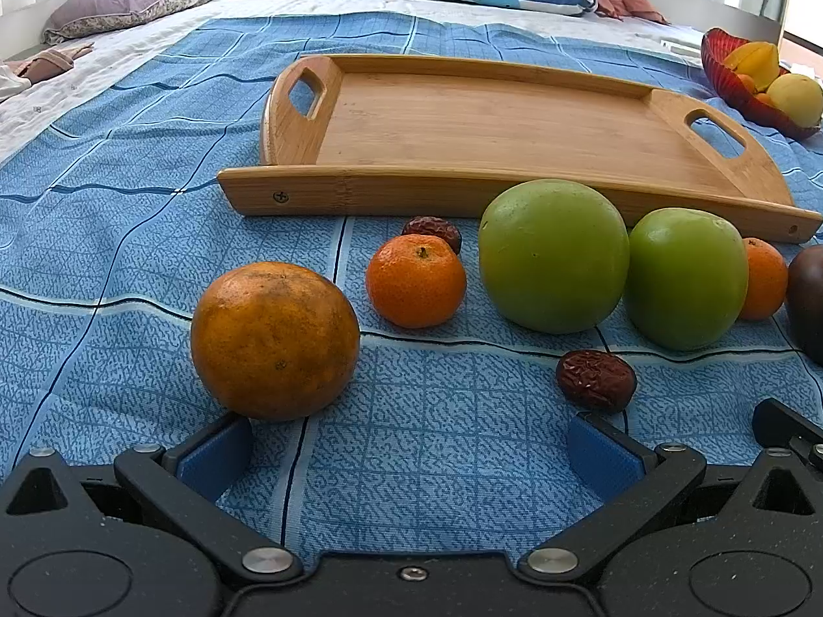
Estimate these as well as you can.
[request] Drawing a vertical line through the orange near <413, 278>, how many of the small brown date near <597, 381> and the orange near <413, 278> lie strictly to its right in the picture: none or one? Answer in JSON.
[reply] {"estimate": "one"}
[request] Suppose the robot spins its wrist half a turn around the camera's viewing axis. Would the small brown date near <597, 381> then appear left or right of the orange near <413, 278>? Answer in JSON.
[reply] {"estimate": "left"}
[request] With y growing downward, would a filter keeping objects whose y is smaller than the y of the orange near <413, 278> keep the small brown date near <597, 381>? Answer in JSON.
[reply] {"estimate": "no"}
